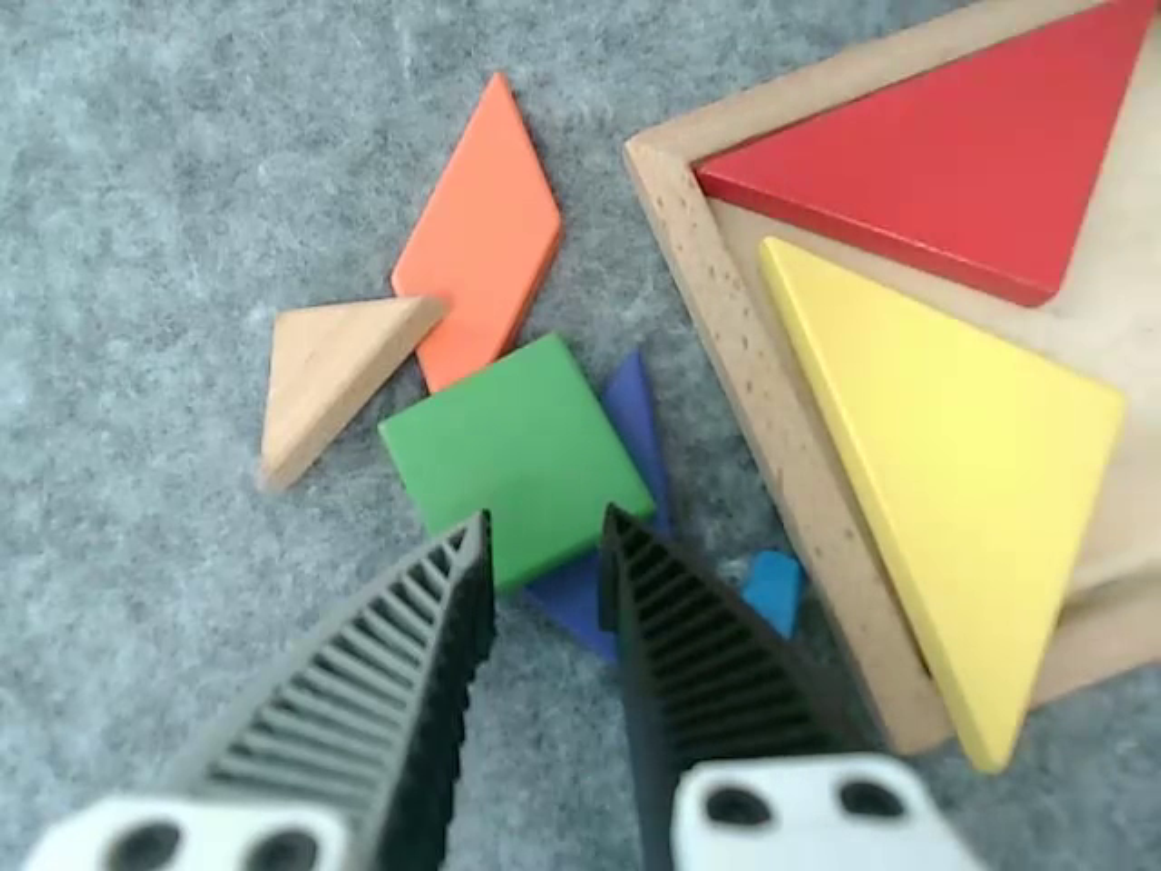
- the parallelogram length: 5.0 cm
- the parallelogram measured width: 2.7 cm
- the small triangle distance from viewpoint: 15.3 cm
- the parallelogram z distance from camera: 15.7 cm
